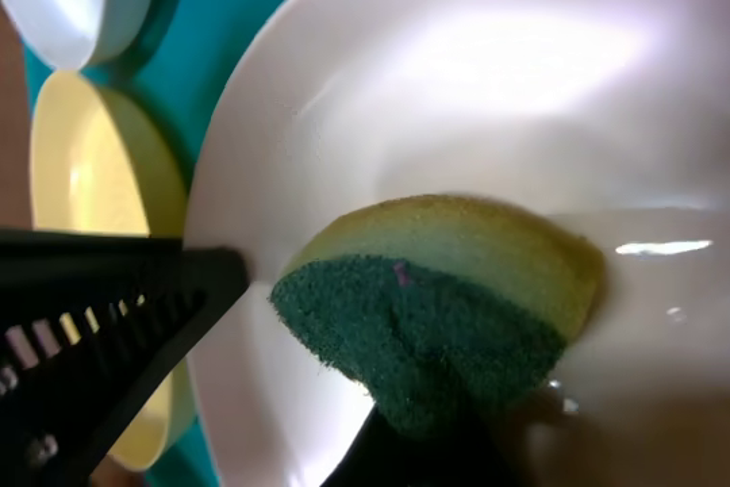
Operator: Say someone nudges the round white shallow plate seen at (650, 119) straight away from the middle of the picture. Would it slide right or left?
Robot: right
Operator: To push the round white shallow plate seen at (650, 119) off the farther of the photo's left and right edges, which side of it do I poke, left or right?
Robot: right
